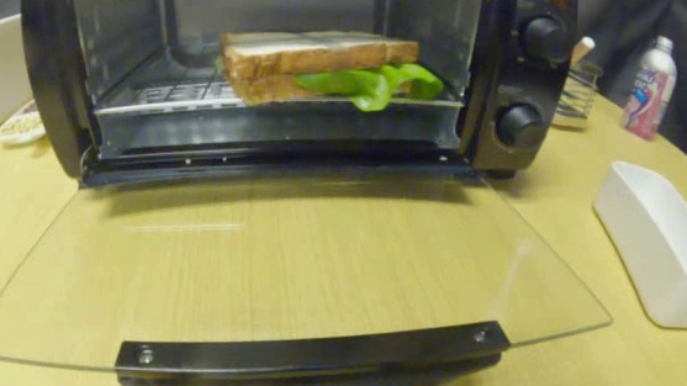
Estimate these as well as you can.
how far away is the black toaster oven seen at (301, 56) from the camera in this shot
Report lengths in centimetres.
Measured from the camera, the black toaster oven seen at (301, 56) is 20.5 centimetres away.

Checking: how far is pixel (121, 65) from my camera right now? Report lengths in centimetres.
Looking through the camera, pixel (121, 65) is about 25.7 centimetres away.

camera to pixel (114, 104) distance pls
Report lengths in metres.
Pixel (114, 104) sits 0.246 metres from the camera.

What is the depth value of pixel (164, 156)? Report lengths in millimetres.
From the viewpoint of this photo, pixel (164, 156) is 247 millimetres away.

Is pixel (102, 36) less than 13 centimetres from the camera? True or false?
False.

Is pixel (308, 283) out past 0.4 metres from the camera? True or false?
False.

